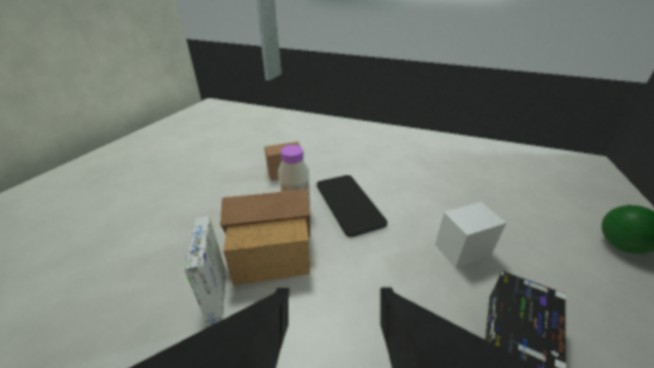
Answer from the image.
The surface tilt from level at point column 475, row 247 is 90 degrees.
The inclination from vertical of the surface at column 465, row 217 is 90 degrees.
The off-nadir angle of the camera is 55 degrees.
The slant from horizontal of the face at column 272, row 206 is 22 degrees.
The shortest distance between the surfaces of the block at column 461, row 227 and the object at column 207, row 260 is 278 mm.
